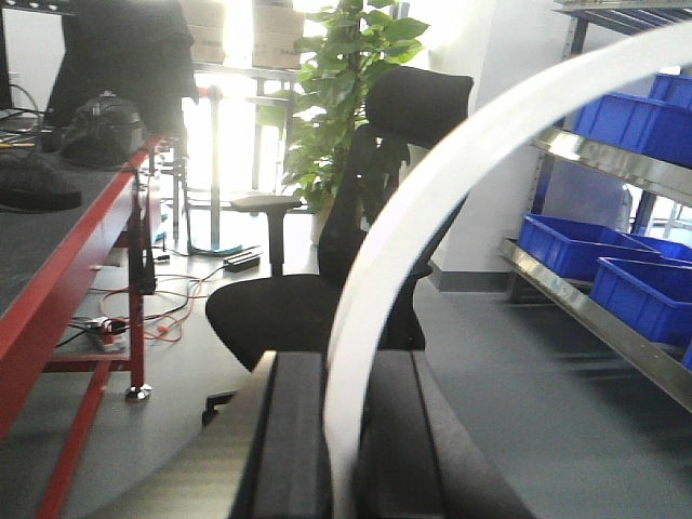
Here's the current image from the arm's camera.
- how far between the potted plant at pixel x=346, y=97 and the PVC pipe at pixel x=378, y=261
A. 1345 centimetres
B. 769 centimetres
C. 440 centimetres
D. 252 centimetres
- D
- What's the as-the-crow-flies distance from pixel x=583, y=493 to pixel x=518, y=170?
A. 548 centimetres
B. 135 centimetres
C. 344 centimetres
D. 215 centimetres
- B
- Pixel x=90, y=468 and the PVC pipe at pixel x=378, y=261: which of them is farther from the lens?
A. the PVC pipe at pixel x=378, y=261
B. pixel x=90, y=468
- B
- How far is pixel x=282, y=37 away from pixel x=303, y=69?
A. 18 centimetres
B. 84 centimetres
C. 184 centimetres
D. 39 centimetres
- A
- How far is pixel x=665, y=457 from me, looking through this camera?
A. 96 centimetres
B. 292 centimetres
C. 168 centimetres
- C
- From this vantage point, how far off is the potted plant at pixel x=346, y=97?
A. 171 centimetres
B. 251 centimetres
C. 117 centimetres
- B
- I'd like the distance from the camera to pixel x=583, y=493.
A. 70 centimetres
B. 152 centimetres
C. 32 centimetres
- B
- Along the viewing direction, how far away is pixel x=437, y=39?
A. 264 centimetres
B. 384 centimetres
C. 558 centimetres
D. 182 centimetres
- A
